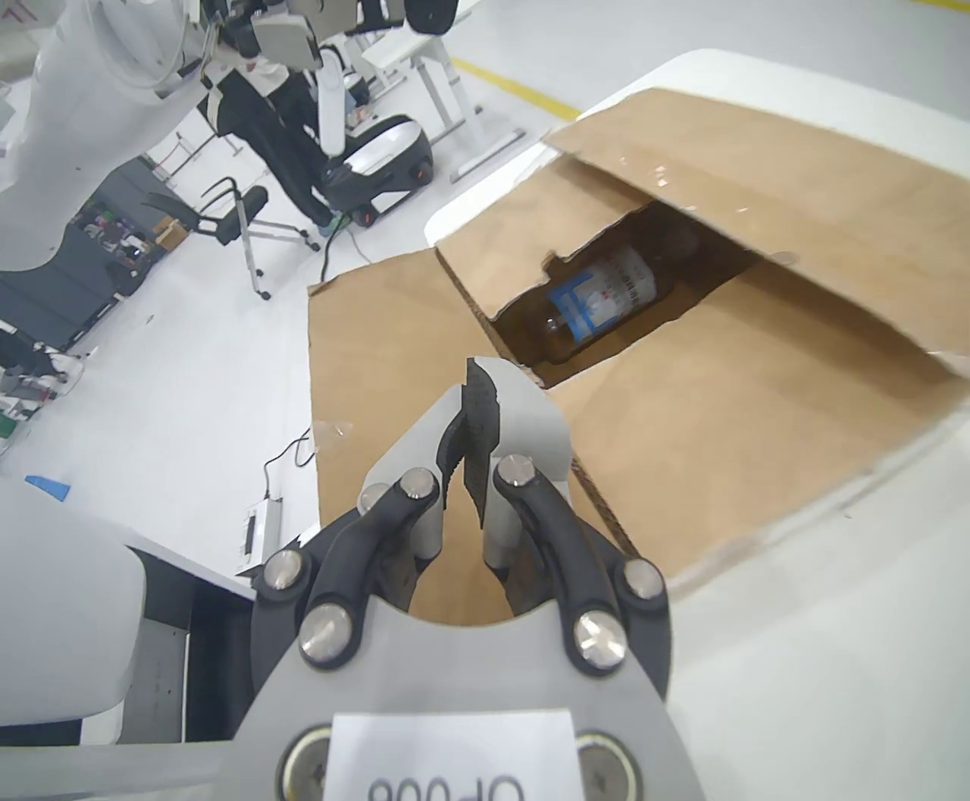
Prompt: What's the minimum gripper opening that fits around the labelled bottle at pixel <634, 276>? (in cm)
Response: I'd say 6.3 centimetres.

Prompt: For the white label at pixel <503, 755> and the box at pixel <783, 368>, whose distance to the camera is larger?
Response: I think the box.

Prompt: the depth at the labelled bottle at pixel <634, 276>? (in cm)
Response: It's 32.8 centimetres away.

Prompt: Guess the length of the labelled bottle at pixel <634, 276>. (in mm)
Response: Around 191 millimetres, longest side.

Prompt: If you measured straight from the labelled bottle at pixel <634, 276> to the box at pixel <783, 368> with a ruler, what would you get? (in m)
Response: 0.198 metres

